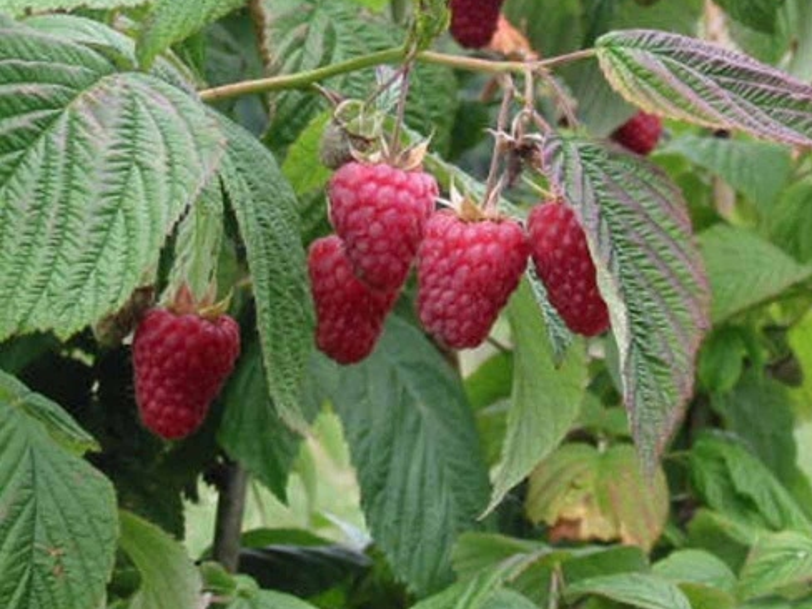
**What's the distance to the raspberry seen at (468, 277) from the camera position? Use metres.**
0.567 metres, roughly.

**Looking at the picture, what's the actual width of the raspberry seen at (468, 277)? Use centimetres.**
2.3 centimetres

